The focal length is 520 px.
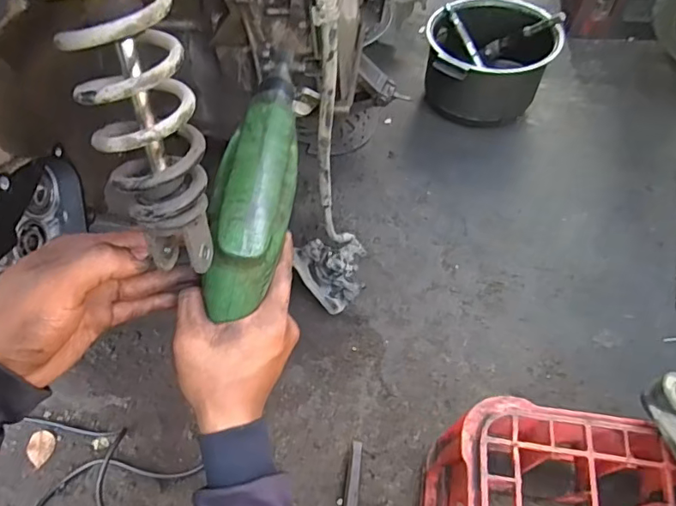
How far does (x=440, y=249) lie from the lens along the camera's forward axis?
0.899 metres

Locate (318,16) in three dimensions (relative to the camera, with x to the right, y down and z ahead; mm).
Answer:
(-17, -201, 453)

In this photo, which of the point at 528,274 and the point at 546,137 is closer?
the point at 528,274

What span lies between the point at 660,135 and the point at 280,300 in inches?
37.60

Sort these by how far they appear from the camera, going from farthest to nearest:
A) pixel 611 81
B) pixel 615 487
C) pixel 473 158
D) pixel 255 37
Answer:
pixel 611 81 > pixel 473 158 > pixel 615 487 > pixel 255 37

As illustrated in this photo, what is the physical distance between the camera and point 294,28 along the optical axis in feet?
1.739

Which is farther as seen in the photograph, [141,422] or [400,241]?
[400,241]

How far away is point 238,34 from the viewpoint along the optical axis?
525 millimetres

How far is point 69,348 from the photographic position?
0.322 metres

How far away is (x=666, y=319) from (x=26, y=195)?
896 millimetres

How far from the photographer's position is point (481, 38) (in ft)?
3.568

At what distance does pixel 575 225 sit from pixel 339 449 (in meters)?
0.562

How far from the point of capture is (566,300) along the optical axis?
33.38 inches

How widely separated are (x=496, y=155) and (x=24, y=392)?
35.85 inches

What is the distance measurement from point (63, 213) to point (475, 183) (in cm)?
71.5

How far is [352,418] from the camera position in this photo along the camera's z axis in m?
0.738

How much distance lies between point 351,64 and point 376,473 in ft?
1.737

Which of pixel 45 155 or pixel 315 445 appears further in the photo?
pixel 315 445

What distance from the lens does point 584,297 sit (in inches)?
33.48

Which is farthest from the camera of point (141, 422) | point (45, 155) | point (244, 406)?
point (141, 422)

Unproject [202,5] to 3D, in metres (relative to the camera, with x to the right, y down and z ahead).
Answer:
(-0.142, -0.257, 0.544)

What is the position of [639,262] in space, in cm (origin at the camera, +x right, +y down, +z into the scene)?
(49.2, 1.8, 88.2)

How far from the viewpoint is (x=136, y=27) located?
21.6 cm
